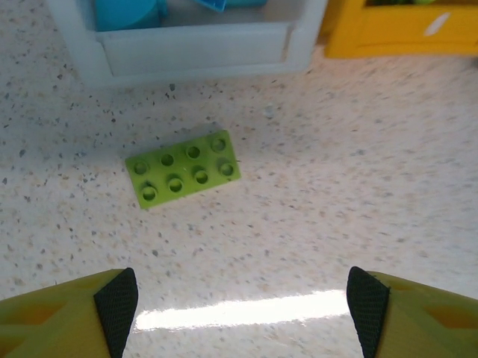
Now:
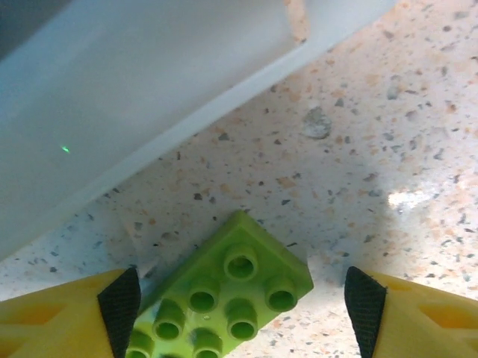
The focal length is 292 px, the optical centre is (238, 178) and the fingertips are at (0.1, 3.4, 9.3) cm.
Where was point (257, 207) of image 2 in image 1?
[231, 135]
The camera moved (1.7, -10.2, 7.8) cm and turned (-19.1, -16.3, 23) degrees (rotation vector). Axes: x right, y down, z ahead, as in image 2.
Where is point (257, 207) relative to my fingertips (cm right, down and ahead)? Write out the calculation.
In image 1: (231, 135)
Lens distortion: small
With the camera's turn undone = (231, 135) rotated by (19.1, 16.3, -23) degrees = (278, 15)
Disparity in y = 15 − 207 = -192 px
Pixels from centre = 15 − 178 = -163 px
Depth = (focal length × move down − pixels from centre × move ahead) ÷ disparity = (292 × (-10.2) − (-163) × 7.8) ÷ (-192) = (-2978.4 − (-1271.4)) ÷ (-192) = -1707 ÷ (-192) = 8.9 cm
Right of the camera = (x − centre x) × depth ÷ focal length = (257 − 238) × 8.9 ÷ 292 = 0.6 cm
Down from the camera = (y − centre y) × depth ÷ focal length = (207 − 178) × 8.9 ÷ 292 = 0.9 cm
From the fingertips = (right, down, depth) − fingertips = (0.6, 0.9, 8.9) − (0.1, 3.4, 9.3) = (0.5, -2.5, -0.4) cm
If I closed now, would that point be between the fingertips? no
